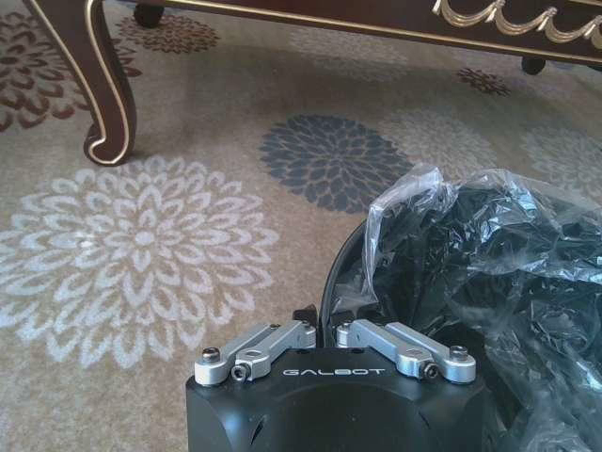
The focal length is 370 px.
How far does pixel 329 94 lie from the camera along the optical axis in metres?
1.098

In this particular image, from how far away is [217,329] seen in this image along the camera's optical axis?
0.545 metres

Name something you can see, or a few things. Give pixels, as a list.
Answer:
- black bag liner (470,255)

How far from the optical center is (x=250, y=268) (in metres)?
0.629

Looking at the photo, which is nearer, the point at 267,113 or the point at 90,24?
the point at 90,24

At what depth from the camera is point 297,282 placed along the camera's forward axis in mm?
628

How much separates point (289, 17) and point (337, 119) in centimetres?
44.6

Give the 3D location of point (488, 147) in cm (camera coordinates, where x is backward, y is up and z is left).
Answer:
(-106.5, 24.3, -53.5)

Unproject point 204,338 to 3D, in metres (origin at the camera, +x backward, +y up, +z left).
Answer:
(-0.532, -0.153, 0.141)

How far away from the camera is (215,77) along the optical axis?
1.038 m

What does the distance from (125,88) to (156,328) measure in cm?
41.4

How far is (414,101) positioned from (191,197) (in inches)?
32.09

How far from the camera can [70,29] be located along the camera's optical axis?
0.544 metres

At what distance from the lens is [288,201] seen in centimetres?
75.8

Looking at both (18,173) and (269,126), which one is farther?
(269,126)

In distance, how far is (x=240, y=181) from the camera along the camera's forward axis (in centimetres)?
77.1

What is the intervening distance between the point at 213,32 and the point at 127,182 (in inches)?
30.87

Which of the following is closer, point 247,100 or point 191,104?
point 191,104
